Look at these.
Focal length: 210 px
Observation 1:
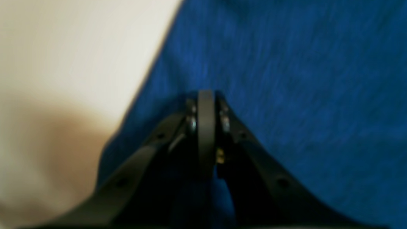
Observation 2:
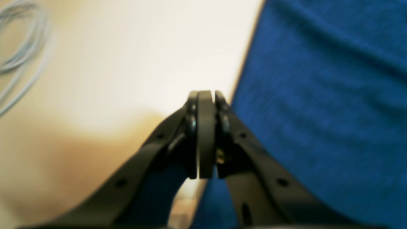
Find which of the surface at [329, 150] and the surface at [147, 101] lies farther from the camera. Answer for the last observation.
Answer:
the surface at [147, 101]
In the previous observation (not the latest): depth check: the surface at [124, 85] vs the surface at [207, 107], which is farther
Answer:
the surface at [124, 85]
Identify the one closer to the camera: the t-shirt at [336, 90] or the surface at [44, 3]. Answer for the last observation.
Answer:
the t-shirt at [336, 90]
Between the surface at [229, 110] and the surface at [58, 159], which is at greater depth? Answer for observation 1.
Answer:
the surface at [58, 159]
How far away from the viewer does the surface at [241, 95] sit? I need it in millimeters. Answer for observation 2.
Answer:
179 millimeters
